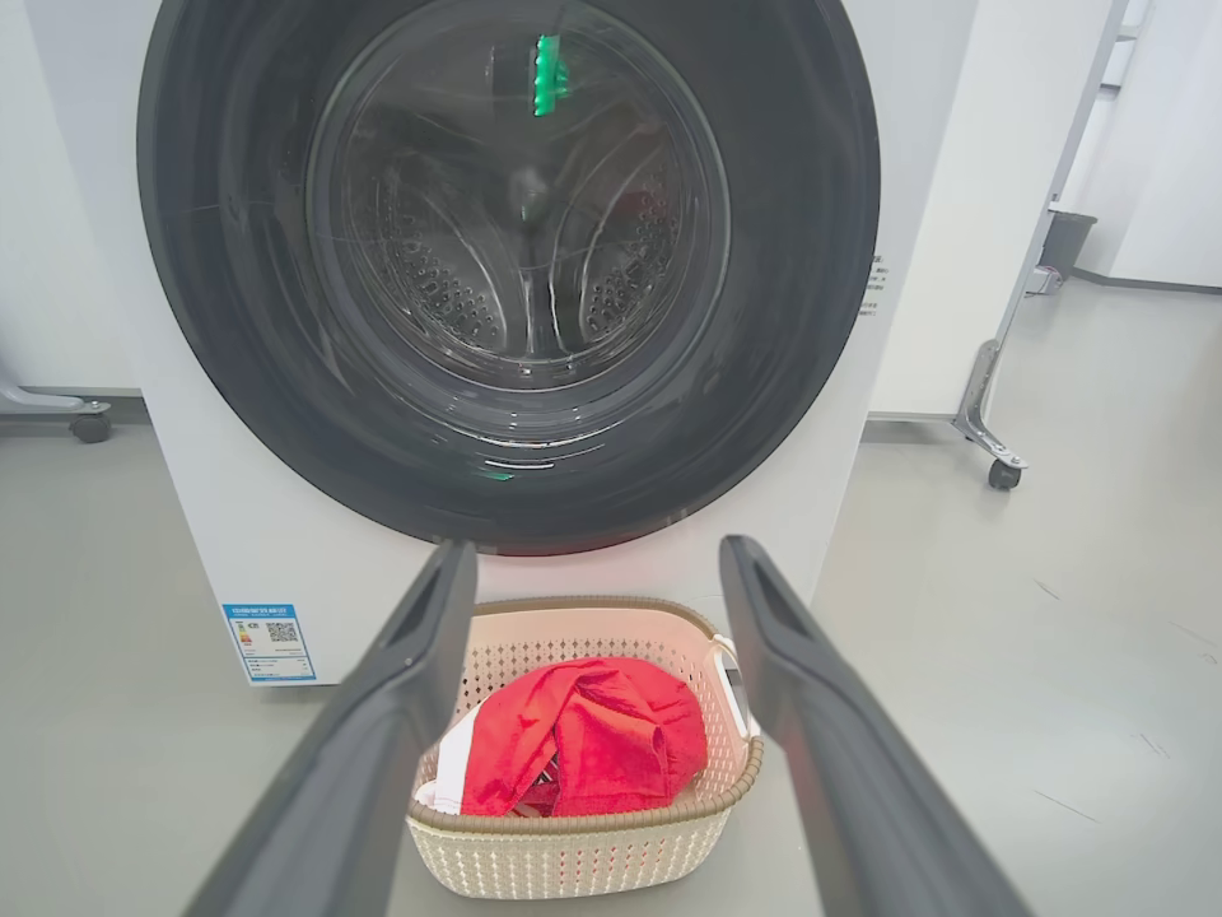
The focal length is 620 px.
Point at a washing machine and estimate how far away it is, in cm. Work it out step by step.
Pixel: (503, 231)
Endpoints: (126, 342), (884, 342)
Apparent size = 884 - 126 = 758 px
True size ≈ 60.9 cm
Depth = focal length · true size / apparent size = 620 · 60.9 / 758 = 49.8 cm
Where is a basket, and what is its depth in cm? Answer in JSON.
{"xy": [498, 857], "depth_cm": 43.9}
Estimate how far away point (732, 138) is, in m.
0.418
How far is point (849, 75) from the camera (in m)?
0.382
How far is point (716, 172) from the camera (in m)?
0.434
